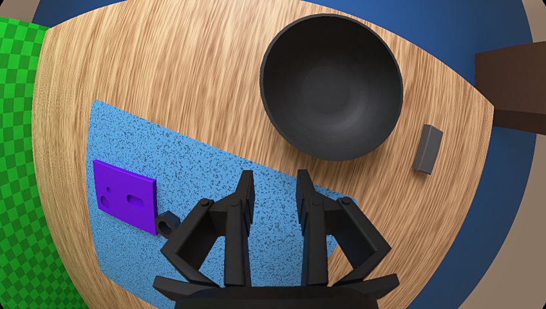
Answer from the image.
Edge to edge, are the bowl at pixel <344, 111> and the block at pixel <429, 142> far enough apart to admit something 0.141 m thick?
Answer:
no
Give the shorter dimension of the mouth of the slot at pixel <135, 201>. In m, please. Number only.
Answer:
0.016
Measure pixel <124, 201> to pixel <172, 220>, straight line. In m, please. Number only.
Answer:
0.086
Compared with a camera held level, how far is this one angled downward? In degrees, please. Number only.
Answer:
79
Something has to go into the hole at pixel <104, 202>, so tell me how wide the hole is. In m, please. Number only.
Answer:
0.023
